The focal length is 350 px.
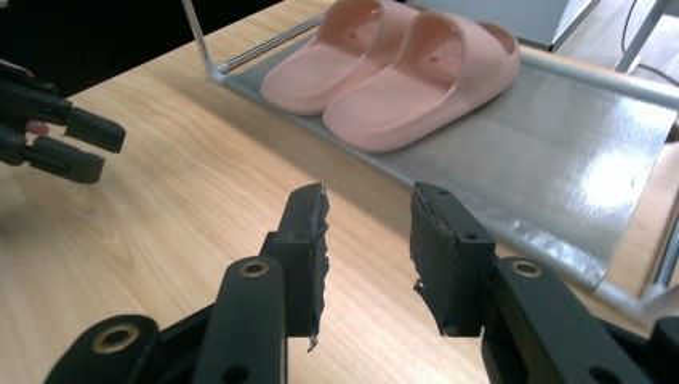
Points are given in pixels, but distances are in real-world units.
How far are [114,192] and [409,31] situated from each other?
332 mm

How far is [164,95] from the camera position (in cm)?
42.7

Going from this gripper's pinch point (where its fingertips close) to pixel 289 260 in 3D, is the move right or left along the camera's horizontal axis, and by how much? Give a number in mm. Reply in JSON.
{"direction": "left", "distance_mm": 20}

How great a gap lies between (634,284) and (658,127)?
0.610 ft

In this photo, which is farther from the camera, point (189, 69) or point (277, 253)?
point (189, 69)

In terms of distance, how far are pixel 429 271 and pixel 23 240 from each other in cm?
35.7

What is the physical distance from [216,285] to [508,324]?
23.2 cm

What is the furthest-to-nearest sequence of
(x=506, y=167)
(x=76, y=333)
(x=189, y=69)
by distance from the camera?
(x=189, y=69) > (x=506, y=167) > (x=76, y=333)

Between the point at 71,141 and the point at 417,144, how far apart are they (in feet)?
1.211

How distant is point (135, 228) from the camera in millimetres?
295

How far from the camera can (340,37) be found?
42.1 centimetres

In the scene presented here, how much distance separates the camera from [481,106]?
1.203 ft

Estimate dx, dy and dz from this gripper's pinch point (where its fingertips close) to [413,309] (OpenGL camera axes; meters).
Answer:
(0.042, -0.073, -0.122)

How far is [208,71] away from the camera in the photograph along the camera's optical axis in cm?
43.7

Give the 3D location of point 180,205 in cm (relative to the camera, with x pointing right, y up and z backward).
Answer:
(-14.1, -1.3, -30.9)

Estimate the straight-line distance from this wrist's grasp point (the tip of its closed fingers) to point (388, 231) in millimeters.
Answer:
169

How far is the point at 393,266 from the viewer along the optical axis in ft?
0.842

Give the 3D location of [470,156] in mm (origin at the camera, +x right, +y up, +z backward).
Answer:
(121, 33, -322)

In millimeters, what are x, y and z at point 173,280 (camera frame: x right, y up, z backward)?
(-124, -67, -261)

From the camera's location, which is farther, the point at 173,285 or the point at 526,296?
the point at 173,285

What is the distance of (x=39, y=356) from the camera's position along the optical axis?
23.1 centimetres

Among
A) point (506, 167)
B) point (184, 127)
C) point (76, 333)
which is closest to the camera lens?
point (76, 333)

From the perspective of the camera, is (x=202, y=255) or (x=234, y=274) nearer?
(x=234, y=274)

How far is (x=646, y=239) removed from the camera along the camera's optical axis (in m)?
0.257

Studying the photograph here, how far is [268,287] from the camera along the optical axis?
2.55 inches

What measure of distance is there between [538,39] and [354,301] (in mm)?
1754

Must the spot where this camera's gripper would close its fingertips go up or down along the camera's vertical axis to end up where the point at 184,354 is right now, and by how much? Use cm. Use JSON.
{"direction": "down", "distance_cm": 2.3}
